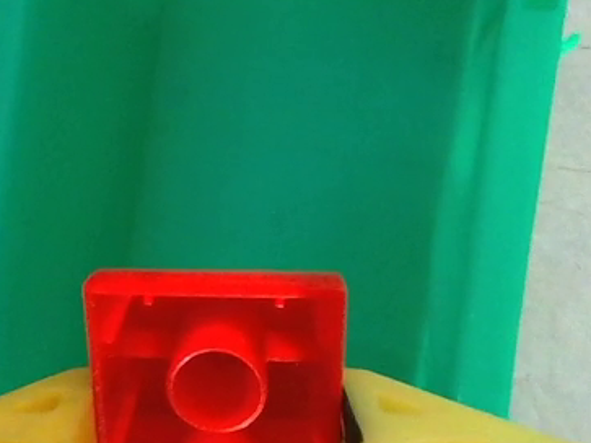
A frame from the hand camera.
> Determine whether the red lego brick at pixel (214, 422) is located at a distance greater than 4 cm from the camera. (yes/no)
Yes
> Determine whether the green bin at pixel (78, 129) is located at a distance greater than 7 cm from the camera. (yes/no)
Yes
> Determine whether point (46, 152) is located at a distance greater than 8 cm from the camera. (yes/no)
Yes
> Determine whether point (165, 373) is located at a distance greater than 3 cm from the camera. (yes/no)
Yes
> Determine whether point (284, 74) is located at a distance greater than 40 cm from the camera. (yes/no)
No
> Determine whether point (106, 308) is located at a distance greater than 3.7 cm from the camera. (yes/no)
Yes
